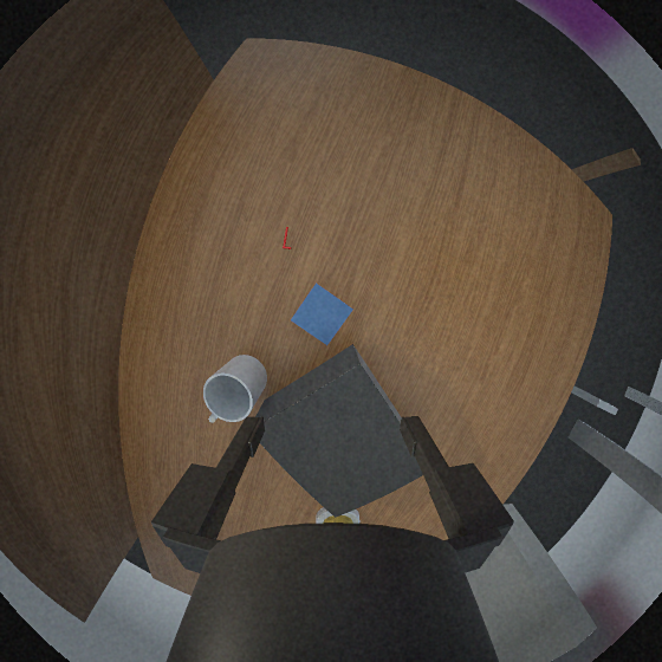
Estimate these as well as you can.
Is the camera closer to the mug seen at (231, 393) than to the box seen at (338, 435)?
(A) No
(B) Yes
A
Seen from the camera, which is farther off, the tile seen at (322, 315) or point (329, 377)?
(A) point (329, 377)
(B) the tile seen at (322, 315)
B
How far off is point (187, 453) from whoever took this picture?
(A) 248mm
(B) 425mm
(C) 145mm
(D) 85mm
B
